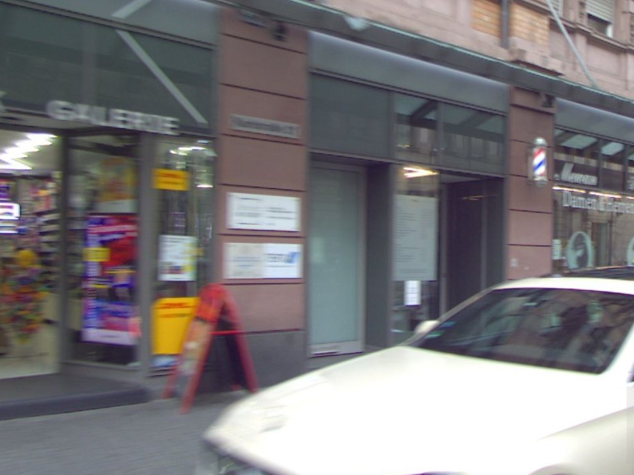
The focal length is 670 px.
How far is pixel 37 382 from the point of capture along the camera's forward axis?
661cm

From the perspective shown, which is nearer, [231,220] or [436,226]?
[231,220]

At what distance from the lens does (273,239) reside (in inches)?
285

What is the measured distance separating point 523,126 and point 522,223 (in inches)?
53.1

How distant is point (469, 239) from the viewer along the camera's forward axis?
987 cm

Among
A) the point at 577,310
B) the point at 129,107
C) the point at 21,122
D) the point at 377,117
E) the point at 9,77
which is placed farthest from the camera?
the point at 377,117

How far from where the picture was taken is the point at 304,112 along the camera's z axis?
294 inches

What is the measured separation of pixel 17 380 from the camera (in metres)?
6.72

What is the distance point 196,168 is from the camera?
7305mm

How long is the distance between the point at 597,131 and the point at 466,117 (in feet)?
10.0

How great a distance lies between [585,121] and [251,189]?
6.05 metres

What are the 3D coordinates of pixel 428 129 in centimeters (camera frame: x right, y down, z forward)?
(148, -136, 873)

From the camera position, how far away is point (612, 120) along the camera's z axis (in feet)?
35.2

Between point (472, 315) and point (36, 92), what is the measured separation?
415cm

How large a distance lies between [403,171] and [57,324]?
426 cm

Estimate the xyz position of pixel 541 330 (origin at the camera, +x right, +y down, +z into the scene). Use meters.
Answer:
(1.61, 0.64, 4.61)

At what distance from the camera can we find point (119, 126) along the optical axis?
6766 mm

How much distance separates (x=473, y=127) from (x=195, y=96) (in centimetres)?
390

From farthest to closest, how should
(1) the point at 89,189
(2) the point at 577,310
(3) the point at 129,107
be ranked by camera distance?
(1) the point at 89,189 → (3) the point at 129,107 → (2) the point at 577,310

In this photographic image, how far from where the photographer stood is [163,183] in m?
6.71

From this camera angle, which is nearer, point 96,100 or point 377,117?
point 96,100

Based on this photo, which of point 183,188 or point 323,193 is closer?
point 183,188

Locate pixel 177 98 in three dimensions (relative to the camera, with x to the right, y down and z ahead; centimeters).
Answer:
(-131, -129, 677)
